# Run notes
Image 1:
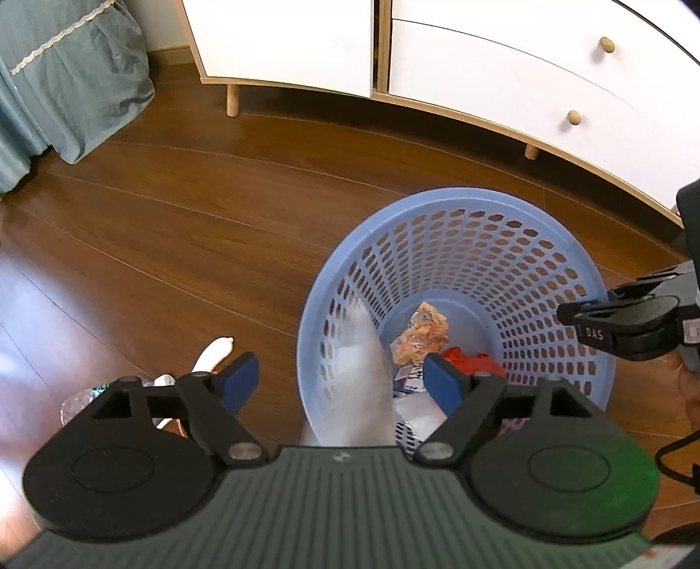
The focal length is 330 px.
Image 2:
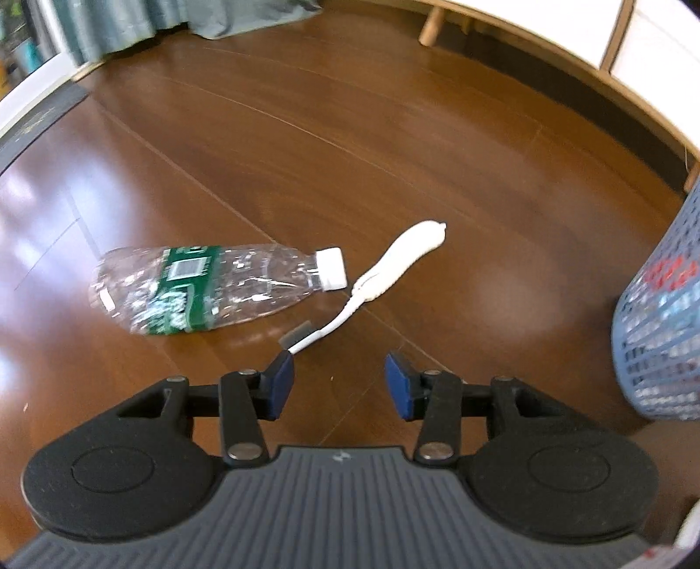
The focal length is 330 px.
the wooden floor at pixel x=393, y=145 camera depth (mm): 363
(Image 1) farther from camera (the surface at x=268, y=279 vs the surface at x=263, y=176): surface at x=263, y=176
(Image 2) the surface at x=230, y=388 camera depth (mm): 91
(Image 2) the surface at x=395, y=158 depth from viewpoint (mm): 351
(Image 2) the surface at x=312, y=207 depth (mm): 317
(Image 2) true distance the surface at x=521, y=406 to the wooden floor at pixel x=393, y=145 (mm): 348
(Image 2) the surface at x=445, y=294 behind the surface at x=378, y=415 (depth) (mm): 44
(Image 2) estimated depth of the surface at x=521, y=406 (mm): 83
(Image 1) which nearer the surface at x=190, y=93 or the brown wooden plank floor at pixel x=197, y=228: brown wooden plank floor at pixel x=197, y=228
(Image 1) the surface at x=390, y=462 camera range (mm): 59
